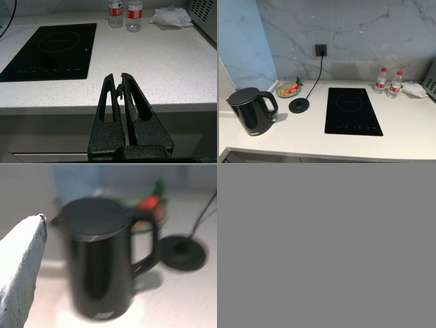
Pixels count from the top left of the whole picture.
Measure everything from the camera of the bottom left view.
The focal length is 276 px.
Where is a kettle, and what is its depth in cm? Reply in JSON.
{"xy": [100, 259], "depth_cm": 47.5}
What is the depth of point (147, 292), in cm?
63.8
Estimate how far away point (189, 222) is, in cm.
86.0
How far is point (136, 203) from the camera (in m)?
0.909
